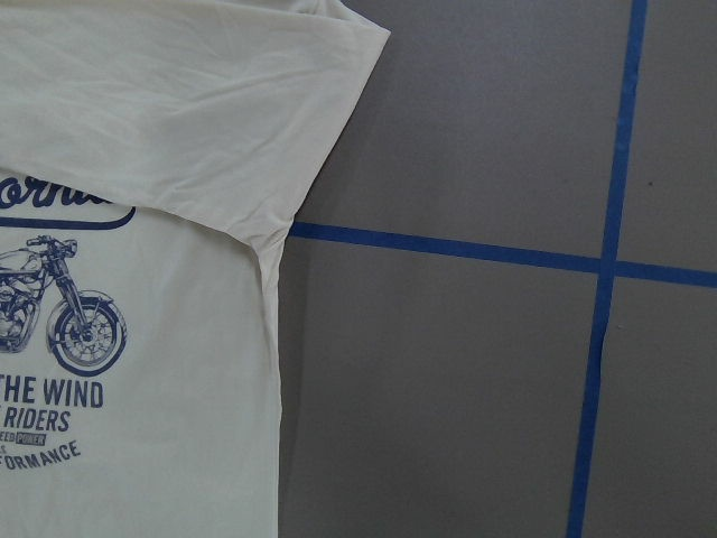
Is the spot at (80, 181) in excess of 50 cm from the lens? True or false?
False
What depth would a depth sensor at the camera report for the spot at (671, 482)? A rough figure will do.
33 cm
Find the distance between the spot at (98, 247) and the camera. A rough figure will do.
33 cm
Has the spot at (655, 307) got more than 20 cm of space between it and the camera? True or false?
True
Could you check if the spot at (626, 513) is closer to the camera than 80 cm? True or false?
True
